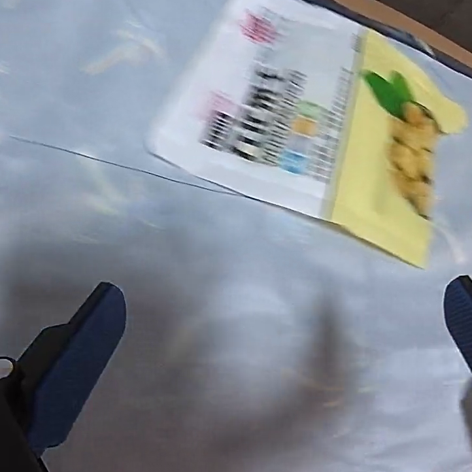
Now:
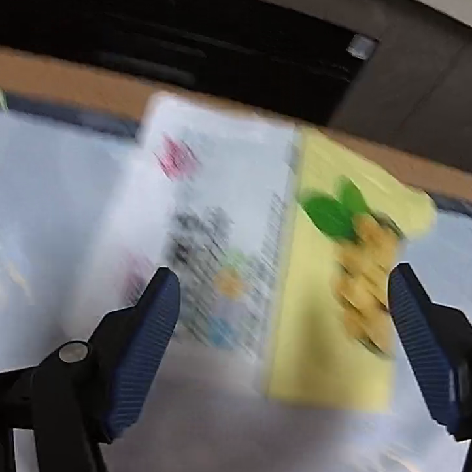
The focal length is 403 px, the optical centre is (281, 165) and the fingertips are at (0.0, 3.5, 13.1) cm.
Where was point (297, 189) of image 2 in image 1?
[360, 68]
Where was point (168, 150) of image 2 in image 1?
[251, 22]
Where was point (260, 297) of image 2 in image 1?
[329, 138]
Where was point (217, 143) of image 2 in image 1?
[293, 24]
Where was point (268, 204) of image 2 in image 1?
[337, 74]
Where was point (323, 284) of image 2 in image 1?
[378, 145]
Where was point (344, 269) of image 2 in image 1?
[395, 138]
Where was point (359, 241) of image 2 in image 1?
[407, 122]
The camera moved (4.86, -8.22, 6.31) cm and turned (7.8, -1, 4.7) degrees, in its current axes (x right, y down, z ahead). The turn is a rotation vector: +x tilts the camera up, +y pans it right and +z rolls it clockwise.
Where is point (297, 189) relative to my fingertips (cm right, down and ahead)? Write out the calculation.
In image 1: (360, 68)
Lens distortion: too large to triangulate
Depth by eye ≈ 21.2 cm
Right of the camera = (x - centre x) × depth / focal length = (297 - 281) × 21.2 / 403 = 0.8 cm
Down from the camera = (y - centre y) × depth / focal length = (189 - 165) × 21.2 / 403 = 1.3 cm
Offset = (right, down, depth) - fingertips = (0.8, 1.3, 21.2) - (0.0, 3.5, 13.1) = (0.8, -2.2, 8.1) cm
If I closed now, would that point be between the fingertips? no
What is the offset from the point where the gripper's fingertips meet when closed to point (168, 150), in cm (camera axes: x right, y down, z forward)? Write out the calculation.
In image 1: (251, 22)
Lens distortion: too large to triangulate
Depth by eye ≈ 21.6 cm
Right of the camera = (x - centre x) × depth / focal length = (168 - 281) × 21.6 / 403 = -6.1 cm
Down from the camera = (y - centre y) × depth / focal length = (150 - 165) × 21.6 / 403 = -0.8 cm
Offset = (right, down, depth) - fingertips = (-6.1, -0.8, 21.6) - (0.0, 3.5, 13.1) = (-6.1, -4.3, 8.5) cm
If I closed now, would that point be between the fingertips? no
